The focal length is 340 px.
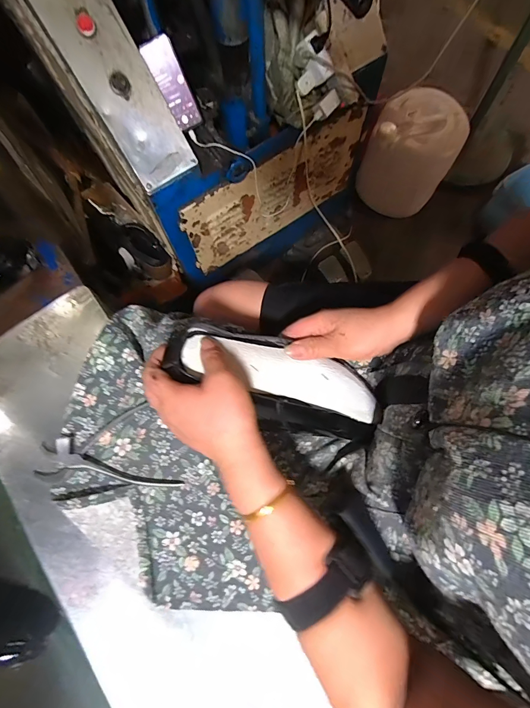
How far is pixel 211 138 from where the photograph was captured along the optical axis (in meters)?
0.779

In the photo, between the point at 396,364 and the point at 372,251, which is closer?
the point at 396,364

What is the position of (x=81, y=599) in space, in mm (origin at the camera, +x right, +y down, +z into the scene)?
(-219, 291, 409)

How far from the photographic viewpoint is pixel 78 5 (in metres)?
0.585

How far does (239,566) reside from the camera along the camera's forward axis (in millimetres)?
411

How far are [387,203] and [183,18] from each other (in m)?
0.901

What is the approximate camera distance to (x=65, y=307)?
50.5 cm

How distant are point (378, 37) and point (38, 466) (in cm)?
105.6

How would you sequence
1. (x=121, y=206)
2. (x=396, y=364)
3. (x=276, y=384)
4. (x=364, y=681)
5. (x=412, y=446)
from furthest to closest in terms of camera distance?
1. (x=121, y=206)
2. (x=396, y=364)
3. (x=276, y=384)
4. (x=412, y=446)
5. (x=364, y=681)

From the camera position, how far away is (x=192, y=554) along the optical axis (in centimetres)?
41.8

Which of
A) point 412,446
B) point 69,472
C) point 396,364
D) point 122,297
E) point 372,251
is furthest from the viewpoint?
point 372,251

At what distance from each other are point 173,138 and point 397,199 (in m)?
0.980

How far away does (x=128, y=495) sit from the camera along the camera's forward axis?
43.4 cm

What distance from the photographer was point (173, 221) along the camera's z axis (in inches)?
31.78

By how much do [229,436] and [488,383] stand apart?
19.1cm

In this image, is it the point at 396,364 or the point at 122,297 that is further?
the point at 122,297

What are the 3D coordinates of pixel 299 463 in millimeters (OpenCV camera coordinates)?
(39, 126, 395)

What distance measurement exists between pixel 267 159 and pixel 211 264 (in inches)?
13.39

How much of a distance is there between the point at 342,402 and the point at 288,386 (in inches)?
2.54

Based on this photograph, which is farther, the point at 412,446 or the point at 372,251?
the point at 372,251

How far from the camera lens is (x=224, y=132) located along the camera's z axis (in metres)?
0.902

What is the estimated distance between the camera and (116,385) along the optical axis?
0.467 meters

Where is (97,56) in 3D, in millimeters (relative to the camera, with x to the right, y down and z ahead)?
(-299, -529, 614)
